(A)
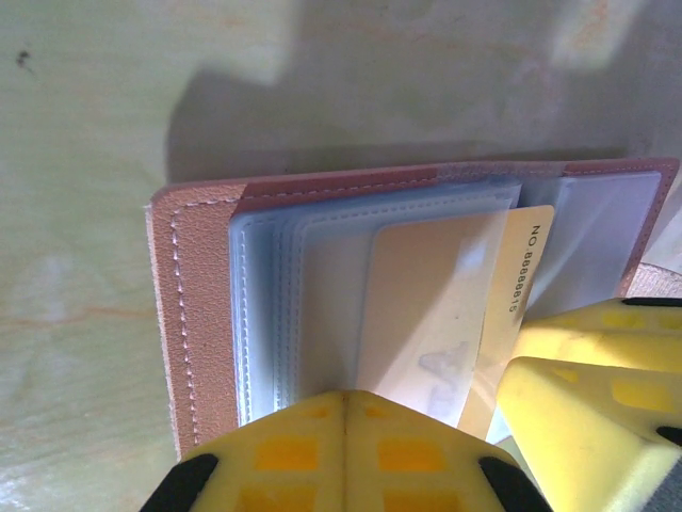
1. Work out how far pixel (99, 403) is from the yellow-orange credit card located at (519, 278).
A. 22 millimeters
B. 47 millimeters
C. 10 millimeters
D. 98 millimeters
D. 98 millimeters
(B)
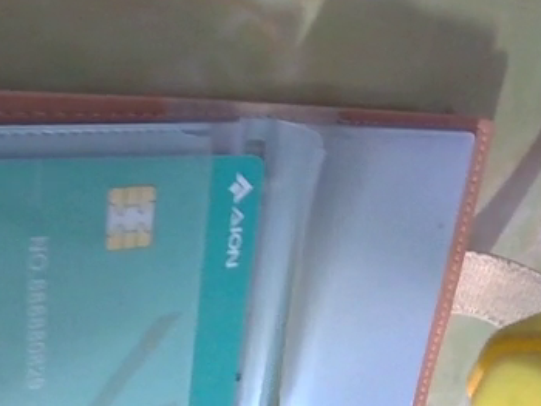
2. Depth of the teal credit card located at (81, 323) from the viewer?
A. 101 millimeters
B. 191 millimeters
A. 101 millimeters
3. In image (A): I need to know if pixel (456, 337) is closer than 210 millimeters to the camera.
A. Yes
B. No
A. Yes
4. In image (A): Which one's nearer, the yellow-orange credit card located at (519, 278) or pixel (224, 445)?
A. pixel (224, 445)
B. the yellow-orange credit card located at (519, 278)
A. pixel (224, 445)
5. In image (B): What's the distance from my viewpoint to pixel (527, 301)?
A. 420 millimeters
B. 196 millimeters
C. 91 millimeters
B. 196 millimeters
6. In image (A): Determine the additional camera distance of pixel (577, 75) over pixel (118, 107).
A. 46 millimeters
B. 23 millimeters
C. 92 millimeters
A. 46 millimeters
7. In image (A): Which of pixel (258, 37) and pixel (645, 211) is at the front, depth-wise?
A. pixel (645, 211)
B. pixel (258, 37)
B. pixel (258, 37)
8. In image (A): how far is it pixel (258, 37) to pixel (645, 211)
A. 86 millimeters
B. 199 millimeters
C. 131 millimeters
C. 131 millimeters
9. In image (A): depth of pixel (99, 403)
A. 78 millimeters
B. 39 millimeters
A. 78 millimeters
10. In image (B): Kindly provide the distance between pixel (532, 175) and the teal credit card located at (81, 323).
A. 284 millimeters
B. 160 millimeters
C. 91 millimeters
B. 160 millimeters
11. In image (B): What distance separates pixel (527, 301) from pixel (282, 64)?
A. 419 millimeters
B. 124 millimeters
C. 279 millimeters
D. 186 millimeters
B. 124 millimeters
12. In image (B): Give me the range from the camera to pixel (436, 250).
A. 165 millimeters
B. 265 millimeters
A. 165 millimeters
